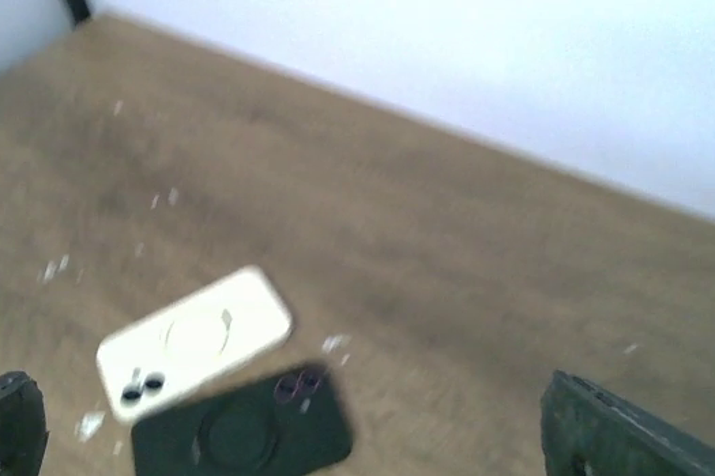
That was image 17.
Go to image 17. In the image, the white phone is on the left.
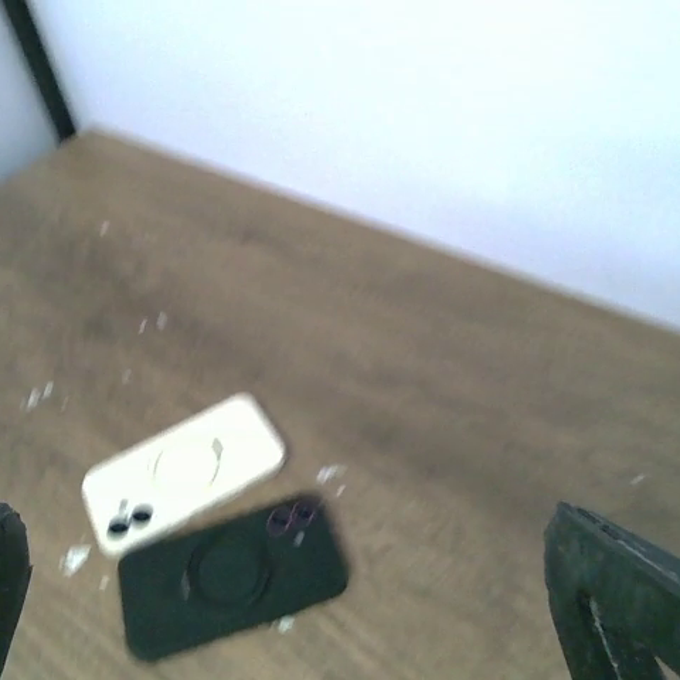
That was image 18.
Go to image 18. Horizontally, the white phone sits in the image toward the left.
